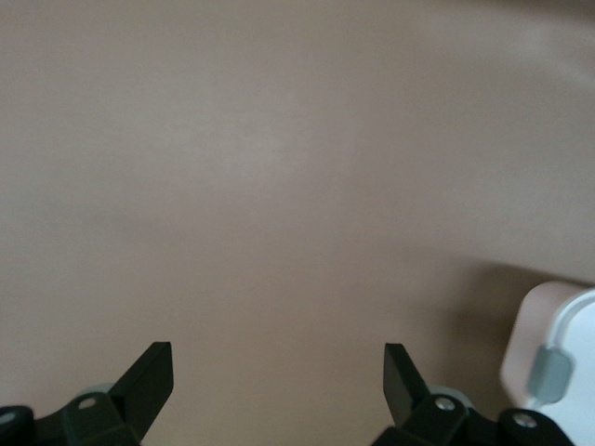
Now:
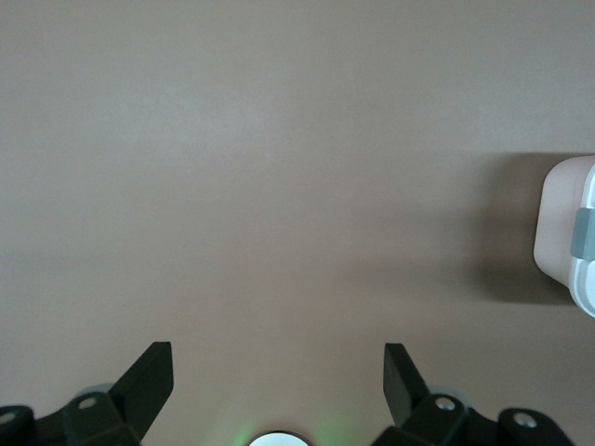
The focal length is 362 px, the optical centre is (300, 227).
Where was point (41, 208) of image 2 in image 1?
[41, 222]
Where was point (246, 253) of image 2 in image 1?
[216, 304]
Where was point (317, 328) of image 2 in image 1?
[270, 394]
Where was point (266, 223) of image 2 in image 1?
[240, 280]
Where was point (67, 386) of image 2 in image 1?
[25, 394]
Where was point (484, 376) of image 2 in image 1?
out of view
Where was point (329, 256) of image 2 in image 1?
[295, 326]
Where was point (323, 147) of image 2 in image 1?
[308, 219]
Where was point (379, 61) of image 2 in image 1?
[376, 149]
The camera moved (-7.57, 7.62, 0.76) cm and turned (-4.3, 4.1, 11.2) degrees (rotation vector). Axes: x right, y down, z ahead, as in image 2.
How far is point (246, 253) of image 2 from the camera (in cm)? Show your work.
Match in image 1: (216, 304)
Lens distortion: small
Corrected for the turn = (216, 304) rotated by (4.3, -4.1, -11.2) degrees = (204, 295)
Shift in x = 204 - 246 = -42 px
Pixels from centre = 204 - 300 = -96 px
Depth = (focal length * move right - pixels from centre * move ahead) / shift = (362 * (-7.57) - (-96) * 0.76) / (-42) = (-2740.34 - (-72.96)) / (-42) = -2667.38 / (-42) = 63.5 cm
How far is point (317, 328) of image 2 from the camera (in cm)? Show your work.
Match in image 1: (270, 394)
Lens distortion: small
Corrected for the turn = (270, 394) rotated by (4.3, -4.1, -11.2) degrees = (275, 368)
Shift in x = 275 - 317 = -42 px
Pixels from centre = 275 - 300 = -25 px
Depth = (focal length * move right - pixels from centre * move ahead) / shift = (362 * (-7.57) - (-25) * 0.76) / (-42) = (-2740.34 - (-19)) / (-42) = -2721.34 / (-42) = 64.8 cm
